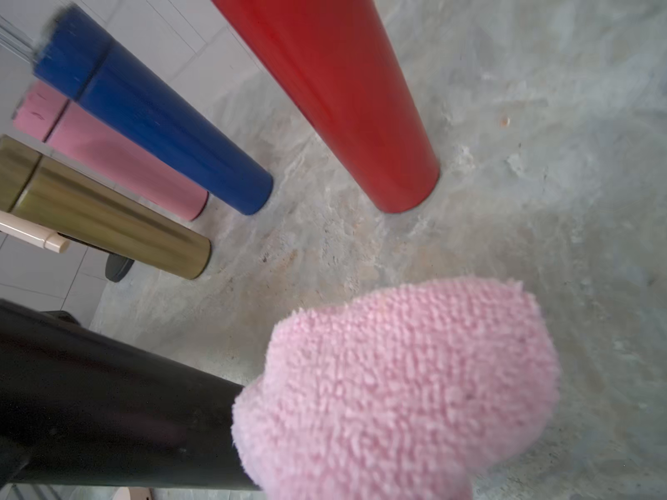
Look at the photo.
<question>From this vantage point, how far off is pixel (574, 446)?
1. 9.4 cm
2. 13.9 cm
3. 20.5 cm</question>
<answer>2. 13.9 cm</answer>
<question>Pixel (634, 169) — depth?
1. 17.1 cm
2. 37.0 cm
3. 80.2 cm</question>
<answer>1. 17.1 cm</answer>
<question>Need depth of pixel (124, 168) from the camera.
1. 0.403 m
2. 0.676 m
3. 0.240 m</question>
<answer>1. 0.403 m</answer>
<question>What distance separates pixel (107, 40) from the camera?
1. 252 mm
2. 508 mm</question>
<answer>1. 252 mm</answer>
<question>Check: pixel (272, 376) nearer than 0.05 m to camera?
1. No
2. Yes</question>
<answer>1. No</answer>
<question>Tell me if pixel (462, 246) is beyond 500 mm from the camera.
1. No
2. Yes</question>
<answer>1. No</answer>
